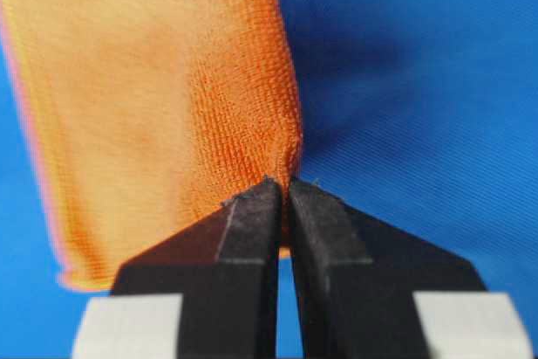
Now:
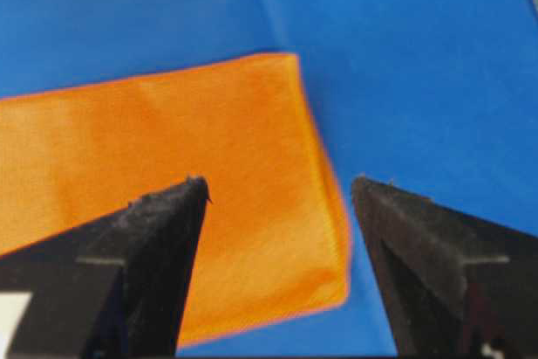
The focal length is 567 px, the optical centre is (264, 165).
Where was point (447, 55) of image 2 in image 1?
out of view
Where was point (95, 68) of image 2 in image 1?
out of view
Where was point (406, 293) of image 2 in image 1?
on the gripper
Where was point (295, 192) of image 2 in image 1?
out of view
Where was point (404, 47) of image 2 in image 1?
out of view
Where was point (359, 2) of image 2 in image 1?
out of view
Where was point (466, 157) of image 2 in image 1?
out of view
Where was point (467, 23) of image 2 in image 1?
out of view
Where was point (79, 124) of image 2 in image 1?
out of view
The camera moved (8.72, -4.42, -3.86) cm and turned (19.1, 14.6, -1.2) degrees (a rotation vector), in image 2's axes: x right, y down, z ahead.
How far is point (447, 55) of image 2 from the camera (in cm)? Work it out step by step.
Match in image 1: out of view, so can't triangulate
Depth by eye ≈ 34.5 cm
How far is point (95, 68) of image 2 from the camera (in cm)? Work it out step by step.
Match in image 1: out of view, so can't triangulate
Depth by eye ≈ 31.4 cm
